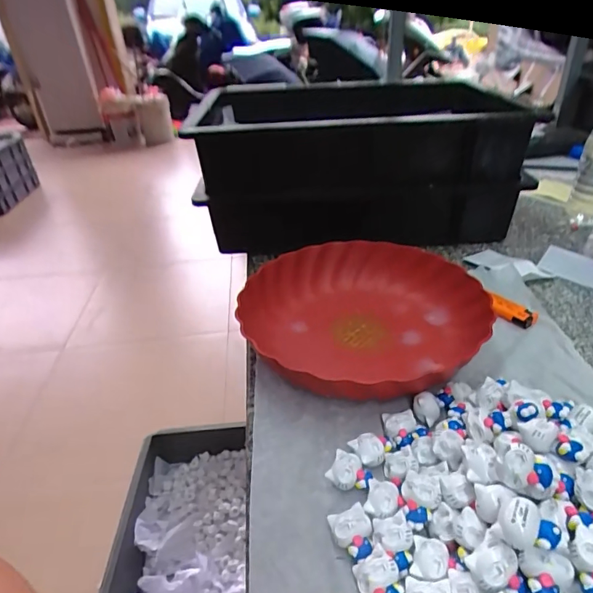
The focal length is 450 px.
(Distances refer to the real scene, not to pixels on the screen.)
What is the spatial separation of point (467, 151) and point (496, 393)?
341 mm

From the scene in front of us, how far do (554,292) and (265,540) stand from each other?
0.431 meters

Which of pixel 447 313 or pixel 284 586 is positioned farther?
pixel 447 313

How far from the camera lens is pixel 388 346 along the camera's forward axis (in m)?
0.459

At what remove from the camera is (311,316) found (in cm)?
50.0

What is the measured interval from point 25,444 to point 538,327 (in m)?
1.390

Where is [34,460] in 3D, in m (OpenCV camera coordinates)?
(-0.723, 0.453, 1.256)

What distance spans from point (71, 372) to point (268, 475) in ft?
4.735

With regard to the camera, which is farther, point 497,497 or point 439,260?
point 439,260

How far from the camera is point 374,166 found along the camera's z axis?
0.574 meters

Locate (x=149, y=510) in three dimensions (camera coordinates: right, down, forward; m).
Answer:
(-0.320, 0.468, 0.979)

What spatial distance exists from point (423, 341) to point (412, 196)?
229 millimetres

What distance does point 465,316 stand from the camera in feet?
1.501

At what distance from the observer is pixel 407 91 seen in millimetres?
650

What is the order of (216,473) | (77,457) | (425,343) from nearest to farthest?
(425,343) → (216,473) → (77,457)

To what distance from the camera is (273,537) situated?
0.969 feet

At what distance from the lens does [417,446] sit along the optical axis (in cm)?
32.5

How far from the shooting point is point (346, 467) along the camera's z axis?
1.042 ft

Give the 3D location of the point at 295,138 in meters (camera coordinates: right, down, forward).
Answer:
(0.000, -0.176, 0.501)

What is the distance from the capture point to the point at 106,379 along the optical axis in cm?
160.6

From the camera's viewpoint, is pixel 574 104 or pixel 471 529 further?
pixel 574 104

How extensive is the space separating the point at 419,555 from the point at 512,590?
5.6 centimetres

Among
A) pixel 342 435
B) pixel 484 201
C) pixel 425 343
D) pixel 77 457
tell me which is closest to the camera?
pixel 342 435
